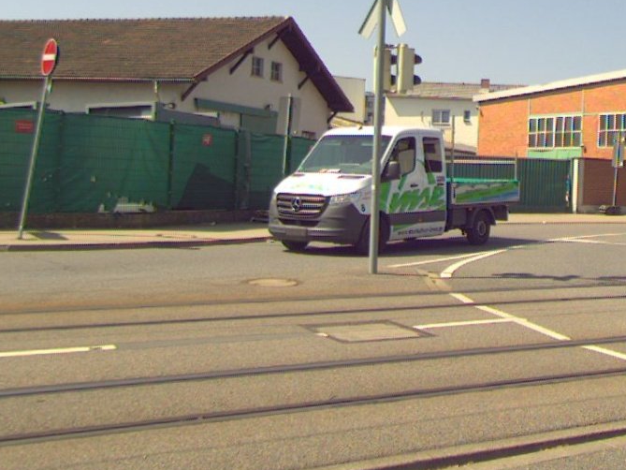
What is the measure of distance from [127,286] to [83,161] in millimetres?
8887

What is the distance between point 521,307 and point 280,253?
6.50 m

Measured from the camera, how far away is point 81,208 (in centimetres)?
1863

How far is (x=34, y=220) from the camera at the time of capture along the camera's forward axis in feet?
60.1

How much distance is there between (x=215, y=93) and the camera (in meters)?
36.9

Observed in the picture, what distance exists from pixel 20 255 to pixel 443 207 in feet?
25.1

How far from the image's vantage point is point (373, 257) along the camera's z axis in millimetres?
14160

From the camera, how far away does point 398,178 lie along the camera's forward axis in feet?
54.3

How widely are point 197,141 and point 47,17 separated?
26.5 meters

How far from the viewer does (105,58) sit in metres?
36.4

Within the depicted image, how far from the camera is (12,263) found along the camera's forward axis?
12.9 metres

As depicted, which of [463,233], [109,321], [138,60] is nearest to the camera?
[109,321]

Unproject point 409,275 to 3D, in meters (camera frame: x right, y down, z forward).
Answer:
(1.23, 0.50, 11.65)

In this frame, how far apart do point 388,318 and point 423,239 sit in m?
9.72

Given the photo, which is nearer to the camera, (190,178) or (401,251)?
(401,251)

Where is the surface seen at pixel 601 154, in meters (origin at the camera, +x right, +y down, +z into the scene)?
(10.56, -2.79, 32.62)

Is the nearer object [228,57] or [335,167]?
[335,167]

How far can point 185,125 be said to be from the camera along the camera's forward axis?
2050cm

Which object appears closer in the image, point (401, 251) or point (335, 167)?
point (401, 251)

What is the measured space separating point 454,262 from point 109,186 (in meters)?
8.37

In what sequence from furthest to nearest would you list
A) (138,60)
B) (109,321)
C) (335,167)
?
(138,60), (335,167), (109,321)

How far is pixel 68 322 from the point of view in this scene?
26.5ft

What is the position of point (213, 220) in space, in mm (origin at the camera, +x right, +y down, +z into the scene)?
(-2079, -317, 20323)
